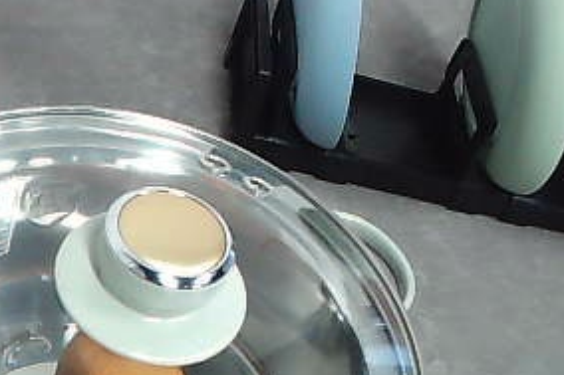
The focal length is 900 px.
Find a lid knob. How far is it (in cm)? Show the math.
Location: (149, 284)
Opposite edges: (106, 212), (211, 354)
Apparent span = sqrt((211 - 106)^2 + (354 - 212)^2) = 177 px
Real span: about 6.1 cm
Distance = focal length * real span / apparent span = 900 * 6.1 / 177 = 31.0 cm
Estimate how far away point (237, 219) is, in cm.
41.8
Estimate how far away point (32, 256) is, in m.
0.437
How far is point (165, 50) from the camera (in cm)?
71.4
